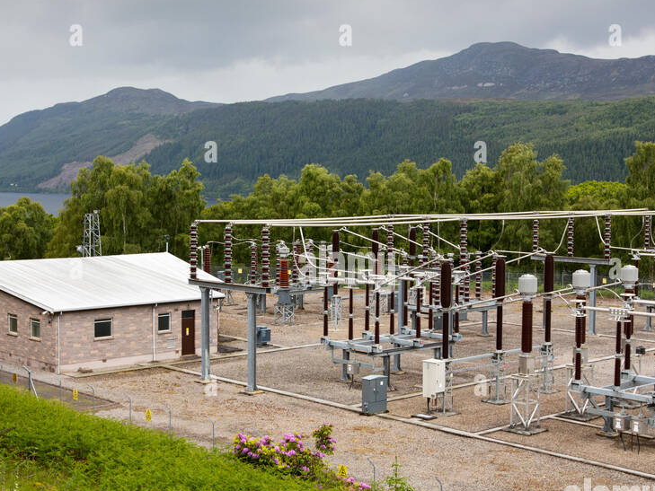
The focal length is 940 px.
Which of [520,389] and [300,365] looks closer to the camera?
[520,389]

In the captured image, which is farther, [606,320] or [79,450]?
[606,320]

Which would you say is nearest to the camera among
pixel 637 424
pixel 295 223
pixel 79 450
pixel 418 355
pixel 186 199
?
pixel 79 450

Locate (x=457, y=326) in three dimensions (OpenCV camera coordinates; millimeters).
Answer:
(5242, 3252, 37388)

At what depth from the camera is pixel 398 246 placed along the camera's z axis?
62.8 metres

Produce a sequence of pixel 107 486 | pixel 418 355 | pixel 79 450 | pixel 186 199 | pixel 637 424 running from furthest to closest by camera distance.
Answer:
pixel 186 199 > pixel 418 355 > pixel 637 424 > pixel 79 450 > pixel 107 486

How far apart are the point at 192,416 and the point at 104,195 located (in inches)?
1553

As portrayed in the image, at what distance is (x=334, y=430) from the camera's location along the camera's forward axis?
2448 cm

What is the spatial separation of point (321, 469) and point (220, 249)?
4985 centimetres

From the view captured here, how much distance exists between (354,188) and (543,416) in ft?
136

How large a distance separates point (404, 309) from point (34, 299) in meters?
14.0

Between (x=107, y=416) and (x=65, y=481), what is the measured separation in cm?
1114

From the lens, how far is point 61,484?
1442cm

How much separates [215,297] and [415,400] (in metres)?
10.4

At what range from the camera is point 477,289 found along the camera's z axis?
4691 centimetres

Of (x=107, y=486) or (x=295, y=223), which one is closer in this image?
(x=107, y=486)

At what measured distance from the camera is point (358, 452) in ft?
72.7

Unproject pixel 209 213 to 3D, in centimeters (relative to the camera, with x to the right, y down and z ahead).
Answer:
(-860, -233, 6891)

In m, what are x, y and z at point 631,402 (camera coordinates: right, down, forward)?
(8.27, 4.28, 25.08)

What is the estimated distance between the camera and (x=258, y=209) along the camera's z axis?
66.5 m

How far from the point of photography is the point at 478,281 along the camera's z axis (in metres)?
43.9

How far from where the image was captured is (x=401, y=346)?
30.3 m

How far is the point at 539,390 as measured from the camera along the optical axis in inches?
995
